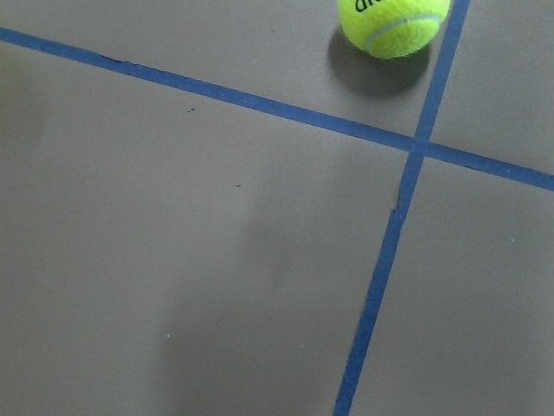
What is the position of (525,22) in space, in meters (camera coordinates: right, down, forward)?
(0.168, -0.125, 0.312)

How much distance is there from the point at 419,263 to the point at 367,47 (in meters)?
0.141

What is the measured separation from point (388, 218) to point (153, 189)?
16.2 centimetres

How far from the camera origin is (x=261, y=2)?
0.334m

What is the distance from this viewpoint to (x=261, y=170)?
319mm

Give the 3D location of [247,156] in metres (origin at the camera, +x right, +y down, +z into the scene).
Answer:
(-0.020, -0.035, 0.321)

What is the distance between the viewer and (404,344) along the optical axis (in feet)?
0.967

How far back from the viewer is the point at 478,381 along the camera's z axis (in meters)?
0.287

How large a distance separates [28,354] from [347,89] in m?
0.287

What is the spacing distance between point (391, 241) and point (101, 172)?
207mm

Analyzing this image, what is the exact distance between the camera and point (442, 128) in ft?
1.015

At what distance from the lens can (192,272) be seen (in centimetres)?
31.5

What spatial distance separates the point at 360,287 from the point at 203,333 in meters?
0.108

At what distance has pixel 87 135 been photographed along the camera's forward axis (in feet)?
1.102

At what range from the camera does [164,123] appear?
1.084ft

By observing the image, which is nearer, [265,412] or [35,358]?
[265,412]

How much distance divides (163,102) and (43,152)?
9.6cm

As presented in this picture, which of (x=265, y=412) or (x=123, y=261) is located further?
(x=123, y=261)

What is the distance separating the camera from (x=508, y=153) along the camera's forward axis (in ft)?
0.993

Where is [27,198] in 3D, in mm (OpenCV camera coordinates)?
(-180, -7, 335)
